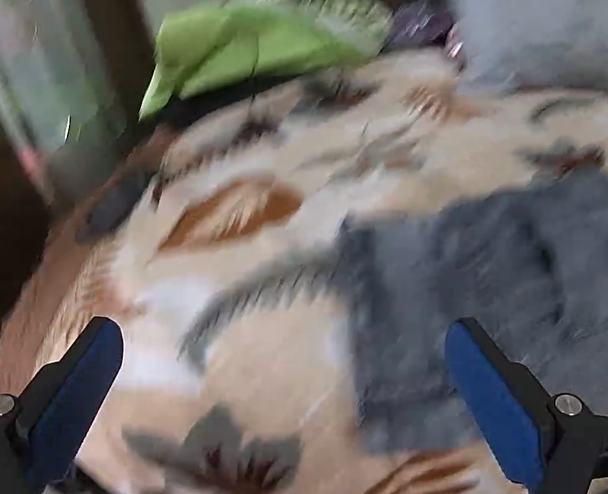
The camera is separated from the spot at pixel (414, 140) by 0.490 m.
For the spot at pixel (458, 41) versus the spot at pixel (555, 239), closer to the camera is the spot at pixel (555, 239).
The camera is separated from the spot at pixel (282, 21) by 0.572 m.
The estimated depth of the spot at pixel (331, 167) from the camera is 0.478 m.
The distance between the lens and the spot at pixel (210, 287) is 0.352 m.
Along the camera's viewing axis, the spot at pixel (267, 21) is 0.569 m out.
